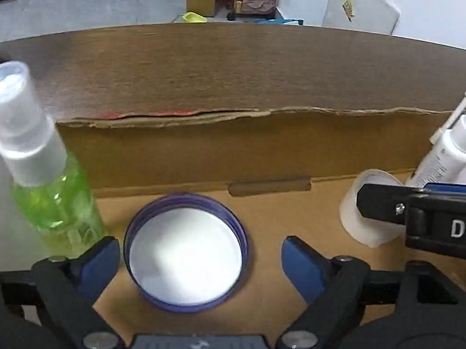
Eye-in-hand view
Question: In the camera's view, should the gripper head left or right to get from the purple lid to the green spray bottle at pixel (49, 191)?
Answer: left

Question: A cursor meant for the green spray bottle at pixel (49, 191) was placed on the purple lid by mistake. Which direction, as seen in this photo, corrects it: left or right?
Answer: left

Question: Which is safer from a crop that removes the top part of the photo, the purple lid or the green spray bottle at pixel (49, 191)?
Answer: the purple lid

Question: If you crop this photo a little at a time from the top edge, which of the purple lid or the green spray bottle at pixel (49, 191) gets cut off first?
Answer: the green spray bottle

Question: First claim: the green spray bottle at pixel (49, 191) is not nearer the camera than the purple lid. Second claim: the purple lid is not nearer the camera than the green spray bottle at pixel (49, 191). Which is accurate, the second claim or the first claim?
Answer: the second claim

